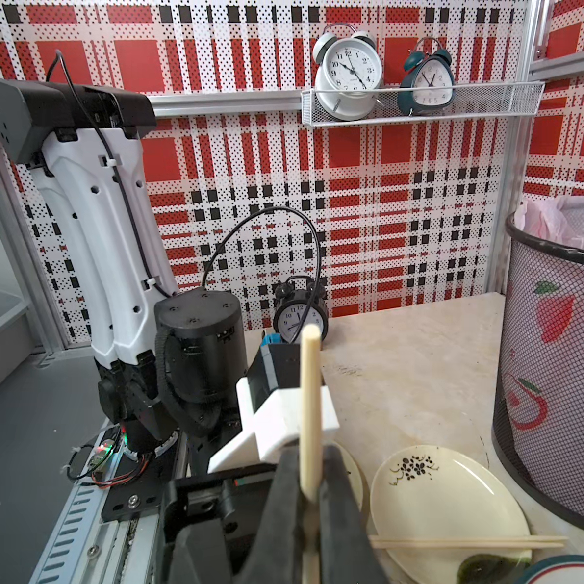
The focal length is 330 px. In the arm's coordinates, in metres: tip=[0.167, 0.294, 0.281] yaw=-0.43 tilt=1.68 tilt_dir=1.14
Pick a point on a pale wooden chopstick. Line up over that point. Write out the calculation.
Pale wooden chopstick: at (531, 542)
Going straight down, the gripper lands: below the image
Gap right in the image ~ 0.204 m
Gap up in the image ~ 0.145 m
Image right, in the arm's axes = (cos(yaw), sin(yaw)) = (cos(-0.43), sin(-0.43)) = (0.909, -0.417)
Image up, in the arm's axes = (-sin(yaw), cos(yaw)) = (0.417, 0.909)
Move = gap right * image right + gap up * image up = 0.204 * (0.909, -0.417) + 0.145 * (0.417, 0.909) = (0.246, 0.047) m
New position = tip + move = (0.167, 0.294) + (0.246, 0.047) = (0.413, 0.341) m
Length of the move = sqrt(0.246**2 + 0.047**2) = 0.250 m
Already lined up (within 0.02 m)? 0.250 >= 0.02, so no
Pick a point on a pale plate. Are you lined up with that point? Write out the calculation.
Pale plate: at (436, 495)
Going straight down, the gripper lands: below the image
Gap right in the image ~ 0.139 m
Gap up in the image ~ 0.206 m
Image right, in the arm's axes = (cos(yaw), sin(yaw)) = (cos(-0.43), sin(-0.43)) = (0.909, -0.417)
Image up, in the arm's axes = (-sin(yaw), cos(yaw)) = (0.417, 0.909)
Move = gap right * image right + gap up * image up = 0.139 * (0.909, -0.417) + 0.206 * (0.417, 0.909) = (0.212, 0.129) m
New position = tip + move = (0.167, 0.294) + (0.212, 0.129) = (0.379, 0.423) m
Length of the move = sqrt(0.212**2 + 0.129**2) = 0.248 m
Lined up (within 0.02 m)? 0.248 >= 0.02, so no
